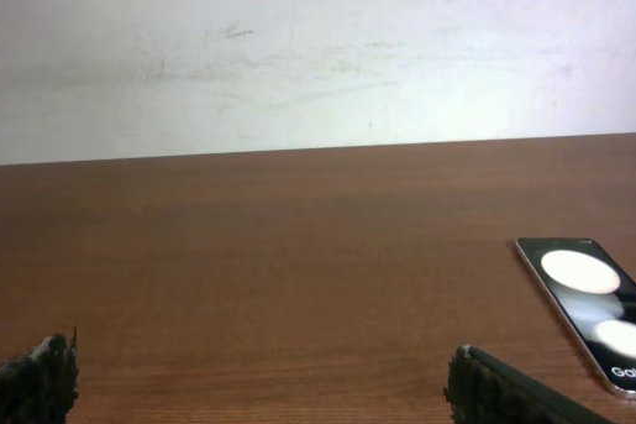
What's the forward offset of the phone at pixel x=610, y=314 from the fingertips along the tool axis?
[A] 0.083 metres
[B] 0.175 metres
B

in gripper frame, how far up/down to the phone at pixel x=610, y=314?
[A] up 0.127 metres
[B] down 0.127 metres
B

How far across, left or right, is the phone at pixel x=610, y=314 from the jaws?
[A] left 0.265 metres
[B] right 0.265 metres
B

